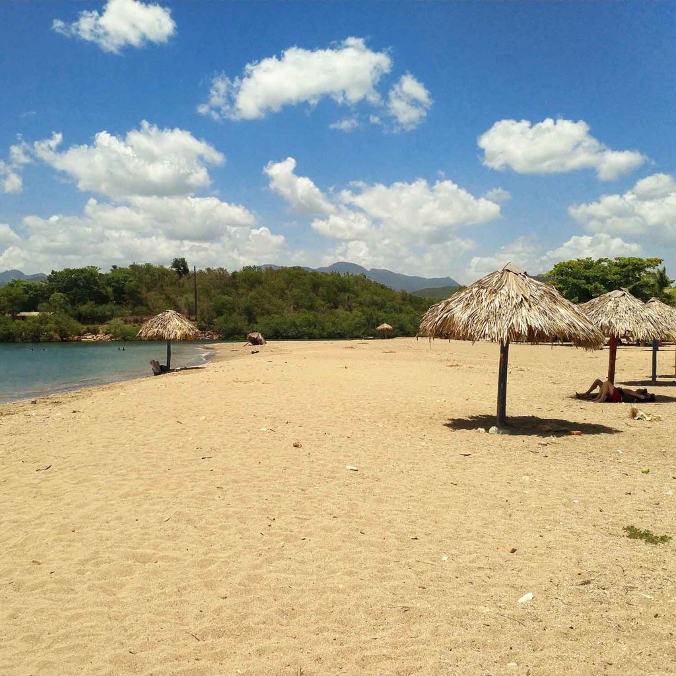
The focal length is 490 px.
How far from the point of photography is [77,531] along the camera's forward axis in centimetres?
449

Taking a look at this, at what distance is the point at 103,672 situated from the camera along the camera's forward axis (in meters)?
2.77

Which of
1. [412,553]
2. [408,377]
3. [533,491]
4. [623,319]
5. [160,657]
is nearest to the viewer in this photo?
[160,657]

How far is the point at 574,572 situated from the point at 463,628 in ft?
4.00

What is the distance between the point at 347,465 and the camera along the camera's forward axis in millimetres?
6398

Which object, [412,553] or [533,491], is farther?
[533,491]

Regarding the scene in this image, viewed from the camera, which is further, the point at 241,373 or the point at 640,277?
the point at 640,277

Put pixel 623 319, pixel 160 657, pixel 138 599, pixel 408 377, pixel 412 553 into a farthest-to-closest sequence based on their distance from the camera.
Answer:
pixel 408 377
pixel 623 319
pixel 412 553
pixel 138 599
pixel 160 657

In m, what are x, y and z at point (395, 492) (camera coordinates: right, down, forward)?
(0.64, 1.71, 5.47)

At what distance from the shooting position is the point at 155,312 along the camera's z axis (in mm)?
69125

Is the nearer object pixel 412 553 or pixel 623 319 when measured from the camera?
pixel 412 553

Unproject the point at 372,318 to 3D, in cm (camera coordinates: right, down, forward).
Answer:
(403, -227, 5738)

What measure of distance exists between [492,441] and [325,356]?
59.0 ft

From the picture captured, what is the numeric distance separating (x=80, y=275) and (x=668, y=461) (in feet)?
248

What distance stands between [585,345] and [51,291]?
75.3 m

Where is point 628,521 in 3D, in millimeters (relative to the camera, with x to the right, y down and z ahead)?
(2759, 1744, 4680)

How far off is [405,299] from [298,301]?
687 inches

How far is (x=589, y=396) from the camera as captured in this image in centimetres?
1194

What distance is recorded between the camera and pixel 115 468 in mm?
6211

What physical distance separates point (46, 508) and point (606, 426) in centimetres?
875

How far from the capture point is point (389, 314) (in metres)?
59.5

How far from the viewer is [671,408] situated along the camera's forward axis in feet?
35.2

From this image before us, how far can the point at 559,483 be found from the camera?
5.81 metres
